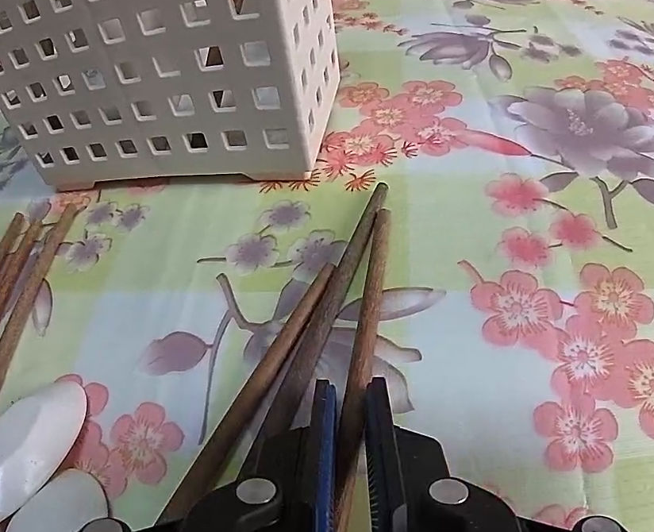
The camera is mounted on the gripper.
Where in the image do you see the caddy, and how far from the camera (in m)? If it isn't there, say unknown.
(151, 48), 0.15 m
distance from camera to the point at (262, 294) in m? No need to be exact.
Somewhere near 0.16 m.
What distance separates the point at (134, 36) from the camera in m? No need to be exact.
0.15 m.
